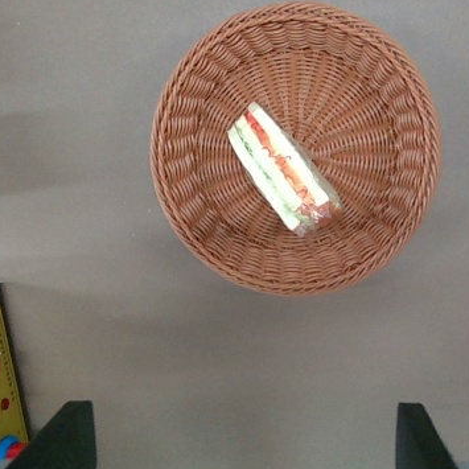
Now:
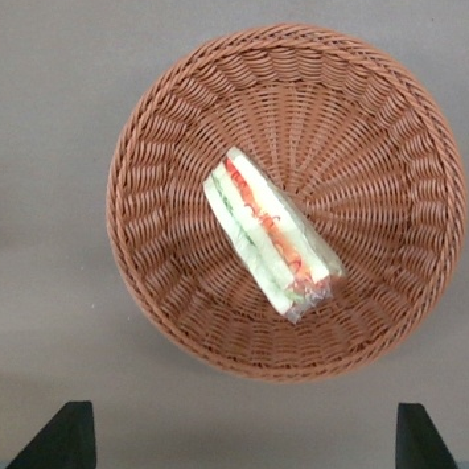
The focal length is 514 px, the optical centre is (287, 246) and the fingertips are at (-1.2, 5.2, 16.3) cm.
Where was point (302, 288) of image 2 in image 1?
[308, 210]
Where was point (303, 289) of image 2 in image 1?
[308, 211]
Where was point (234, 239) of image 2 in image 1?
[253, 175]
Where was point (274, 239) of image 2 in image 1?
[285, 174]
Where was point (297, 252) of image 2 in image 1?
[304, 183]
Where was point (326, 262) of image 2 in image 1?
[327, 193]
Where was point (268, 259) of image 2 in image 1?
[281, 189]
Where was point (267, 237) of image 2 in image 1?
[280, 172]
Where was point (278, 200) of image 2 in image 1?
[289, 143]
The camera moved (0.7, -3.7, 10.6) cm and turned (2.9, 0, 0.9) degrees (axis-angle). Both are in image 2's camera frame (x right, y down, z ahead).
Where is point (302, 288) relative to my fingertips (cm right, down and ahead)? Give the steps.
Match in image 1: (308, 210)
Lens distortion: small
Corrected for the turn = (308, 210) rotated by (-2.9, 0, -0.9) degrees = (308, 236)
Parallax in y = 236 - 288 = -52 px
Pixels from centre = 236 - 246 = -10 px
Depth = (focal length * move down - pixels from centre * move ahead) / parallax = (514 * (-3.7) - (-10) * 10.6) / (-52) = (-1901.8 - (-106)) / (-52) = -1795.8 / (-52) = 34.5 cm
Right of the camera = (x - centre x) * depth / focal length = (302 - 287) * 34.5 / 514 = 1.0 cm
Down from the camera = (y - centre y) * depth / focal length = (288 - 246) * 34.5 / 514 = 2.8 cm
Offset = (right, down, depth) - fingertips = (1.0, 2.8, 34.5) - (-1.2, 5.2, 16.3) = (2.2, -2.4, 18.2) cm
Between the fingers? no
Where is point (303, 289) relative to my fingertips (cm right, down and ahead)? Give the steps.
Match in image 1: (308, 211)
Lens distortion: small
Corrected for the turn = (308, 211) rotated by (-2.9, 0, -0.9) degrees = (308, 237)
Parallax in y = 237 - 289 = -52 px
Pixels from centre = 237 - 246 = -9 px
Depth = (focal length * move down - pixels from centre * move ahead) / parallax = (514 * (-3.7) - (-9) * 10.6) / (-52) = (-1901.8 - (-95.4)) / (-52) = -1806.4 / (-52) = 34.7 cm
Right of the camera = (x - centre x) * depth / focal length = (303 - 287) * 34.7 / 514 = 1.1 cm
Down from the camera = (y - centre y) * depth / focal length = (289 - 246) * 34.7 / 514 = 2.9 cm
Offset = (right, down, depth) - fingertips = (1.1, 2.9, 34.7) - (-1.2, 5.2, 16.3) = (2.3, -2.3, 18.4) cm
Between the fingers? no
